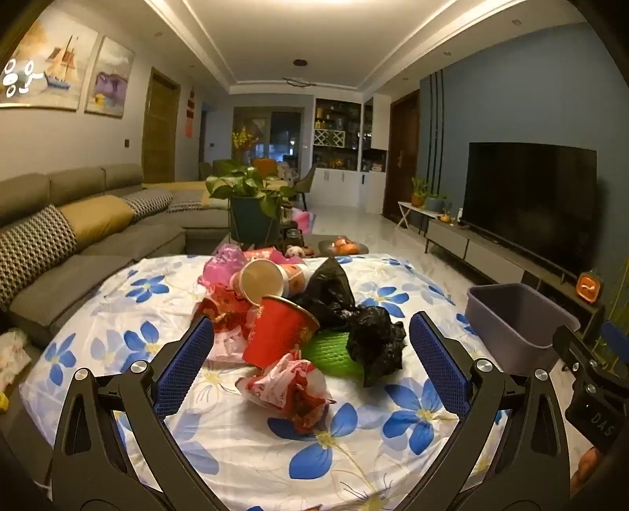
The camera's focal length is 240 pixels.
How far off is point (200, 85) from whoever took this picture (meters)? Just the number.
3.305
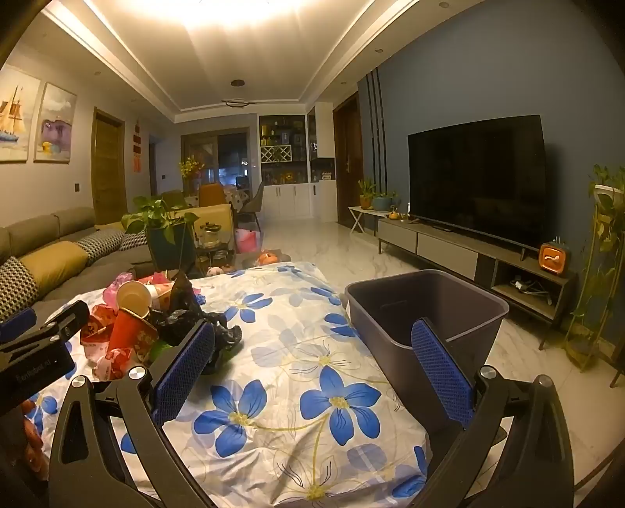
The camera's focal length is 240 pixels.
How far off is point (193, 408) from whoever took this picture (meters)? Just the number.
0.211
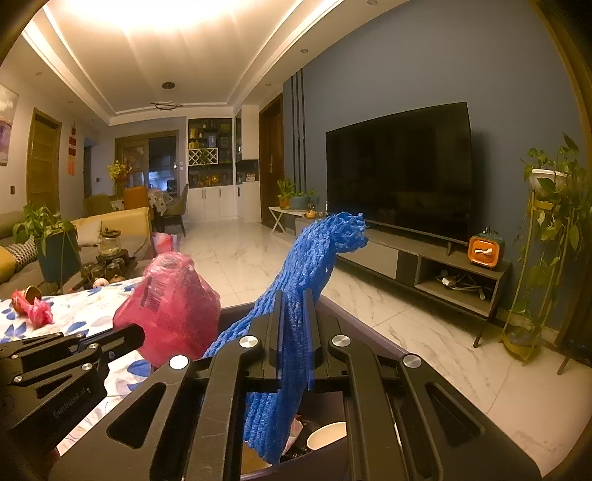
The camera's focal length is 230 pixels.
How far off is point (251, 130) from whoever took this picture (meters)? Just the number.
4.108
